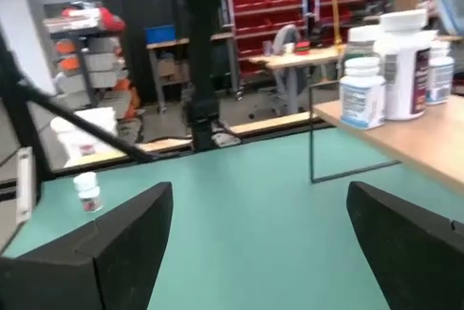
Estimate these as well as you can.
The real width of the white bottle seen at (362, 82) is roughly 2.1 in.
In camera coordinates, the white cap seen at (409, 20) has a depth of 14.0 in.
End to end, the white bottle seen at (362, 82) spans about 3.4 in.
